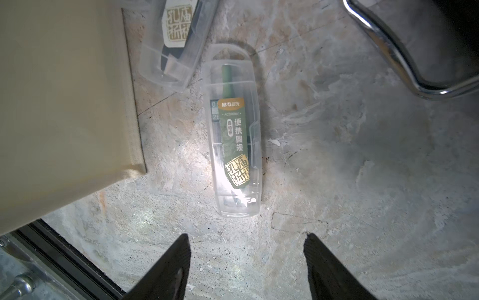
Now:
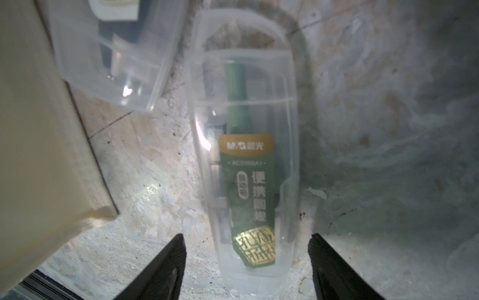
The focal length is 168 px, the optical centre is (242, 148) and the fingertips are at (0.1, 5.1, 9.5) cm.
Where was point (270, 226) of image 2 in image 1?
[245, 154]
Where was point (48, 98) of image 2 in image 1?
[122, 88]
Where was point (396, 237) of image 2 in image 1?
[323, 169]
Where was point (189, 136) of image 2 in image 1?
[200, 109]
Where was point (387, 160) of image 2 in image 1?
[307, 118]
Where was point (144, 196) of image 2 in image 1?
[167, 155]
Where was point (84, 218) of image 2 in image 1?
[126, 169]
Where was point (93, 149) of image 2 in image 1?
[139, 123]
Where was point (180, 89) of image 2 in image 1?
[197, 83]
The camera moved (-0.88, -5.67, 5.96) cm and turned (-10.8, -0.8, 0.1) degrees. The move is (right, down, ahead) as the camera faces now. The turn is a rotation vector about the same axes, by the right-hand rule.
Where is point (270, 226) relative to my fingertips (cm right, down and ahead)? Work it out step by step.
Same point in image 1: (245, 154)
Lens distortion: small
With the camera's turn undone = (245, 154) rotated by (10.8, 0.8, -0.1) degrees = (247, 122)
Disparity in y = 122 - 226 = -104 px
Pixels from centre = 122 - 148 = -26 px
Depth = (focal length × move down - pixels from centre × move ahead) / disparity = (168 × (-5.67) - (-26) × 5.96) / (-104) = (-952.56 - (-154.96)) / (-104) = -797.6 / (-104) = 7.7 cm
Right of the camera ≈ 1.3 cm
Down from the camera ≈ 3.3 cm
Offset = (right, down, depth) - fingertips = (1.3, 3.3, 7.7) - (0.1, 5.1, 9.5) = (1.2, -1.8, -1.8) cm
Would the fingertips close on that exact spot? no
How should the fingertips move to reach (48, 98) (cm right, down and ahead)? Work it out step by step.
Same point in image 1: (122, 88)
Lens distortion: small
With the camera's turn undone = (122, 88) rotated by (10.8, 0.8, -0.1) degrees = (115, 50)
Disparity in x = 115 - 48 = 67 px
Pixels from centre = 115 - 242 = -127 px
Depth = (focal length × move right - pixels from centre × move ahead) / disparity = (168 × (-0.88) - (-127) × 5.96) / 67 = (-147.84 - (-756.92)) / 67 = 609.08 / 67 = 9.1 cm
Right of the camera ≈ -10.5 cm
Down from the camera ≈ -2.5 cm
Offset = (right, down, depth) - fingertips = (-10.5, -2.5, 9.1) - (0.1, 5.1, 9.5) = (-10.6, -7.6, -0.4) cm
Would the fingertips close on that exact spot? no
